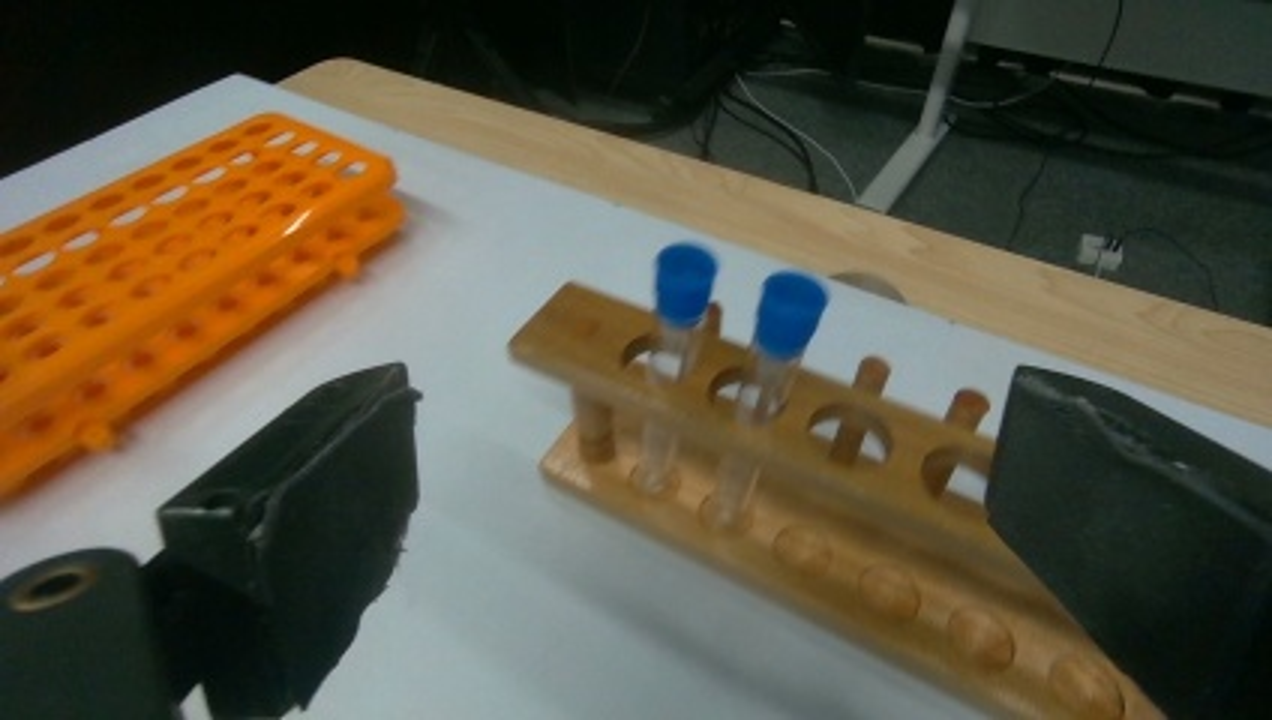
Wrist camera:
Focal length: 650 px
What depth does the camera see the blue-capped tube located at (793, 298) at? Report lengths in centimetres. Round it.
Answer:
Looks like 16 centimetres.
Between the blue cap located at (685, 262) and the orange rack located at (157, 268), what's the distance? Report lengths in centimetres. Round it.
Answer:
About 27 centimetres.
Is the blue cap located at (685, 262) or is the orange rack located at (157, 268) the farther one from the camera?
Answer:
Looks like the orange rack.
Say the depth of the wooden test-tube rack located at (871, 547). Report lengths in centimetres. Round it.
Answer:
The depth is 23 centimetres.
